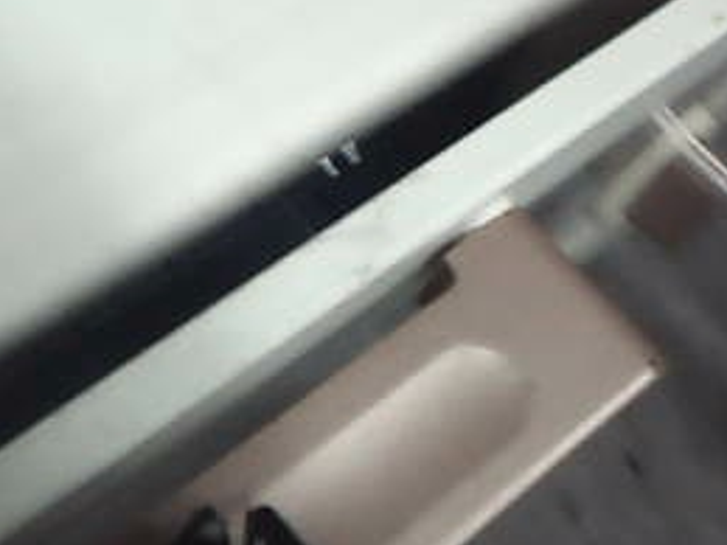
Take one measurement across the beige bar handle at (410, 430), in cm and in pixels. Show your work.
Physical size ≈ 2.1 cm
Endpoints: (349, 363), (491, 519)
Size in pixels = √((491 - 349)² + (519 - 363)²) = 211 px
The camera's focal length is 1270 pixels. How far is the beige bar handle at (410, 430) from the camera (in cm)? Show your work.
Depth = focal length × physical size / size in pixels = 1270 × 2.1 / 211 = 12.6 cm
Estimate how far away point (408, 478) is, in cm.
13.1
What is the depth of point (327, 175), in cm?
14.3
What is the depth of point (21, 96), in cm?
13.3
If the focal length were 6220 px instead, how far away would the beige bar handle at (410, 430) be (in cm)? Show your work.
Depth = focal length × physical size / size in pixels = 6220 × 2.1 / 211 = 61.9 cm
